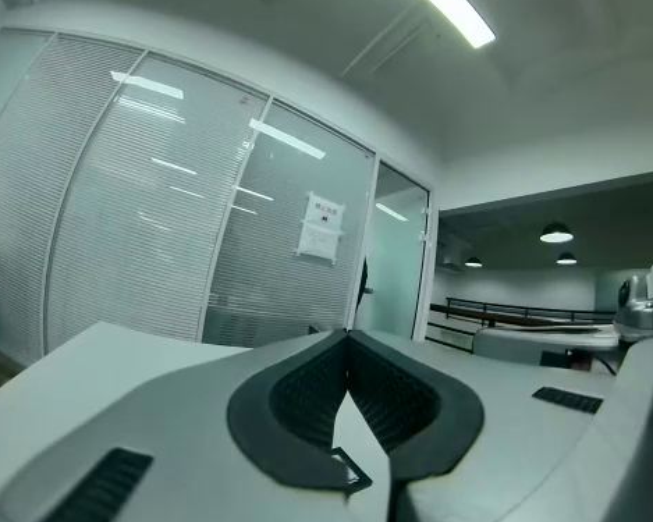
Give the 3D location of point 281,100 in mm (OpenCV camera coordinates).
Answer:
(-391, -1293, 1421)

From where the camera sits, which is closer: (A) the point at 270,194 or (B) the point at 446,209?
(A) the point at 270,194

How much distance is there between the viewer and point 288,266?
5.133 ft

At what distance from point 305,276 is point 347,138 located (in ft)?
4.291

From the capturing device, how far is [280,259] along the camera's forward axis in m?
1.531

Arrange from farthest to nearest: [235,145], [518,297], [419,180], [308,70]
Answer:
[518,297], [419,180], [308,70], [235,145]

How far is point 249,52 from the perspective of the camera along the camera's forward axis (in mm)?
1258

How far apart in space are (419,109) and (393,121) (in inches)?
28.23

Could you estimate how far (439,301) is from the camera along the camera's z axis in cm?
697.0

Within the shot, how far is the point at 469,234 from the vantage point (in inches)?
225.77

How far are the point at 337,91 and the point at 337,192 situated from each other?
3.578ft

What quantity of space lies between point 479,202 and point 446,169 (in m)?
0.776

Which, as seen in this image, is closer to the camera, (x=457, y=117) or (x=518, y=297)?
(x=457, y=117)

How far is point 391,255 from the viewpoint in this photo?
233.2 centimetres

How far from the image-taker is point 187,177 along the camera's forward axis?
119.5 cm

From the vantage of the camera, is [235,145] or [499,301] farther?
[499,301]

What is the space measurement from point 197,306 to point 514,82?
3.892 metres

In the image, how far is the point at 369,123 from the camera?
1882mm

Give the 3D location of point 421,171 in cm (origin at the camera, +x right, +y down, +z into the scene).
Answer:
(116.9, -109.0, 229.6)

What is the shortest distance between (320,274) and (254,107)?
4.699 feet

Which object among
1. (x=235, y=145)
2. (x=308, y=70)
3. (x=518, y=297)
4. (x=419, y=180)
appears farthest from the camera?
(x=518, y=297)

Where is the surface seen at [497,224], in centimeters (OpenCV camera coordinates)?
(468.9, -87.7, 467.3)

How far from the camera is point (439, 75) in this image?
175.9 centimetres
